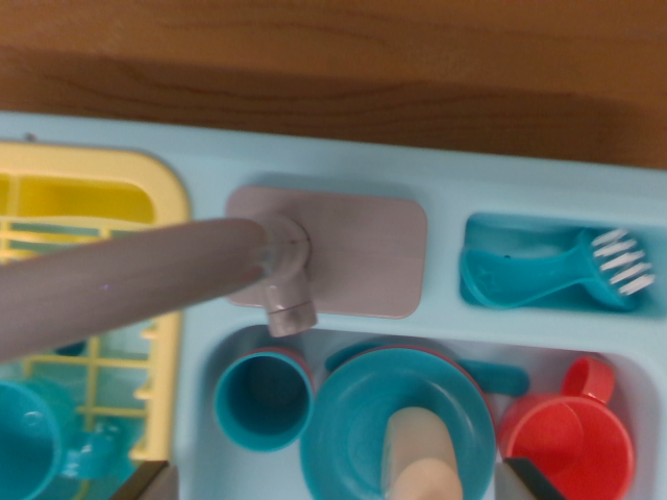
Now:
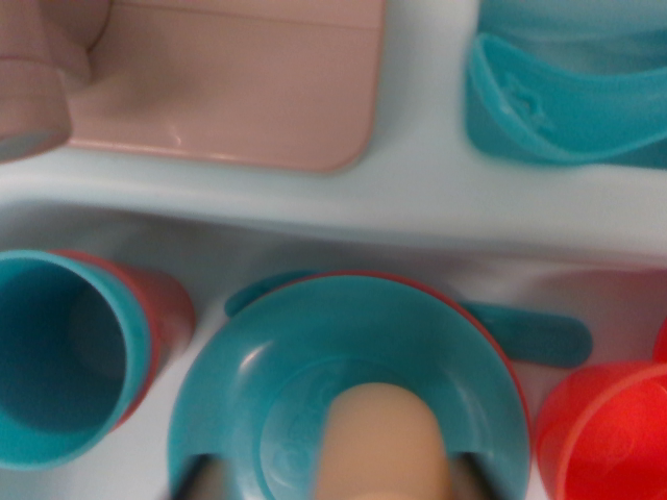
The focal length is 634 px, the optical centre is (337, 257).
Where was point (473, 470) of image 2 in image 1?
on the gripper
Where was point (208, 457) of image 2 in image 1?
on the gripper
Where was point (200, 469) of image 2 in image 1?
on the gripper
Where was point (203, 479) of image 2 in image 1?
on the gripper
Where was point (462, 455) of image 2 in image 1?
on the gripper
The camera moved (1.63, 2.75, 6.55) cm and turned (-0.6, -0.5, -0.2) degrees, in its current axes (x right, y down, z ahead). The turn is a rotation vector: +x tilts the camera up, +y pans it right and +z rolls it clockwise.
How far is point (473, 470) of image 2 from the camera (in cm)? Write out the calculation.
In image 1: it moves with the camera, so can't triangulate
Depth ≈ 13.5 cm
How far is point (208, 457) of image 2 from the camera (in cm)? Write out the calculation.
In image 1: it moves with the camera, so can't triangulate
Depth ≈ 14.5 cm
